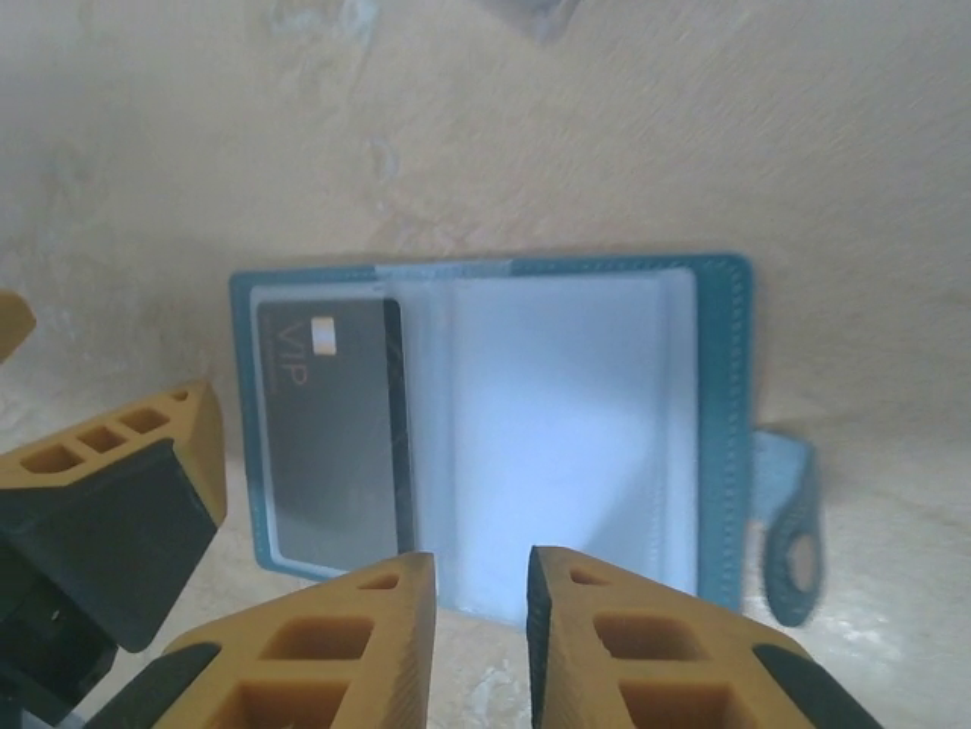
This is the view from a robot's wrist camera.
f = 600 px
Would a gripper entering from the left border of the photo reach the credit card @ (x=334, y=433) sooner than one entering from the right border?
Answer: Yes.
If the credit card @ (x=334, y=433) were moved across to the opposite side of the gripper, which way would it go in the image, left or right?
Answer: Right.
